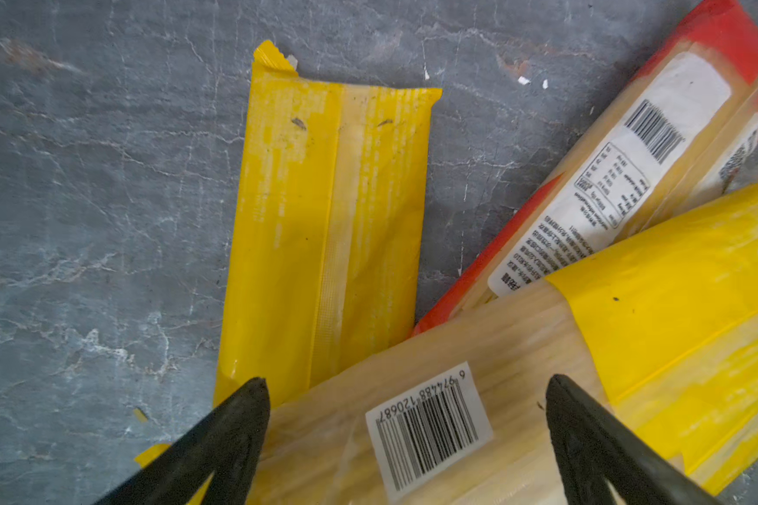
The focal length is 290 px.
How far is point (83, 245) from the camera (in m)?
0.13
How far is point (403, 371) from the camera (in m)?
0.10
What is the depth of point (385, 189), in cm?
12.8
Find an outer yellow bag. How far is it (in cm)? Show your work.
Pixel: (329, 209)
Edges: (235, 222), (419, 244)
Span in pixels = sqrt((419 - 235)^2 + (244 - 222)^2) = 185 px
Physical span ≈ 8.1 cm
Distance = focal length * physical span / span in pixels = 290 * 8.1 / 185 = 12.7 cm
